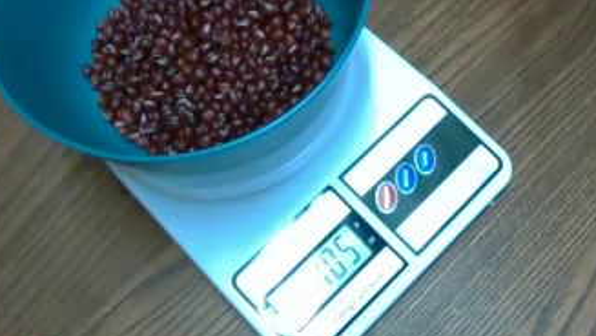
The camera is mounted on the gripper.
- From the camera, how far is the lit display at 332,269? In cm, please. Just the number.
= 28.8
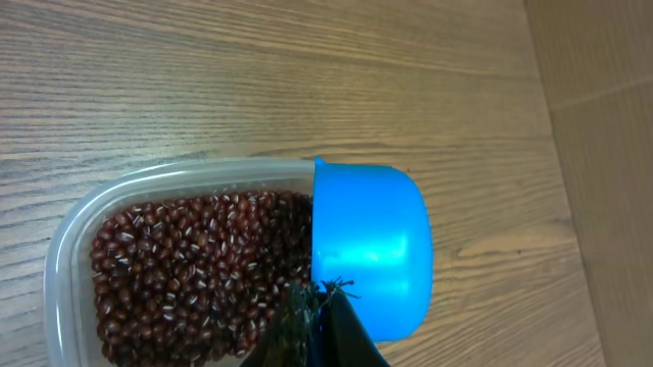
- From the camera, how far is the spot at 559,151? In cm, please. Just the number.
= 47.7
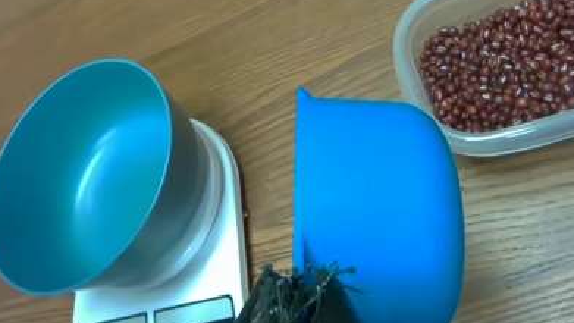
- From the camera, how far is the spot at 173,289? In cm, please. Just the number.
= 36.1
